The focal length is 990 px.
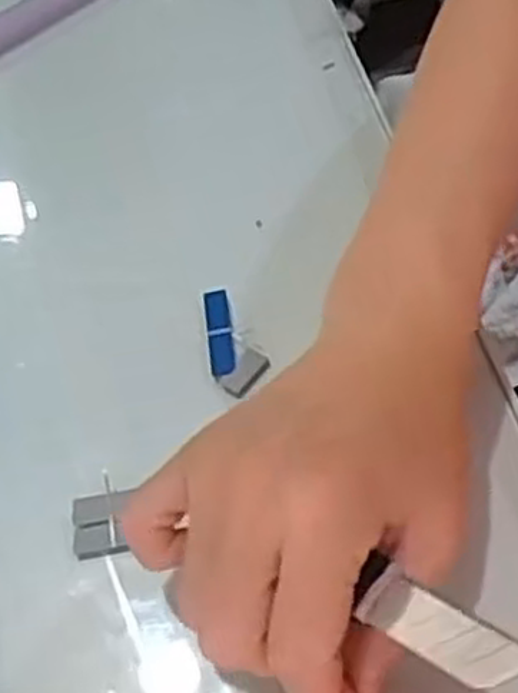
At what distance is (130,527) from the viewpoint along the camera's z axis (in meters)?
0.30

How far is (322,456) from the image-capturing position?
0.27 m

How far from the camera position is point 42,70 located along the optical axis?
18.75 inches

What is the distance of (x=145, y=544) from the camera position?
0.987ft

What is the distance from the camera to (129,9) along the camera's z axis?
0.49 meters

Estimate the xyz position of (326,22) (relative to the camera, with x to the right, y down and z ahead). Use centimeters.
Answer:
(3.2, -15.0, 47.4)

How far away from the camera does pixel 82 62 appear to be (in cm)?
48.3

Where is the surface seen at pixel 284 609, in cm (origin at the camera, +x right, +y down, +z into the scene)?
(0.7, 7.1, 26.5)

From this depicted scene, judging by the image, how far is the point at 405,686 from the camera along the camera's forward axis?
0.30 metres

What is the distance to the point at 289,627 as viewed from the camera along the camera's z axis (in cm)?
26.3

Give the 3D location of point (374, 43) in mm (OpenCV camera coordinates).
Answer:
(195, -502, 1696)

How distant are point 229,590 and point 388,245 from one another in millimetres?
131

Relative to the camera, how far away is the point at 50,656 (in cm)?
32.8
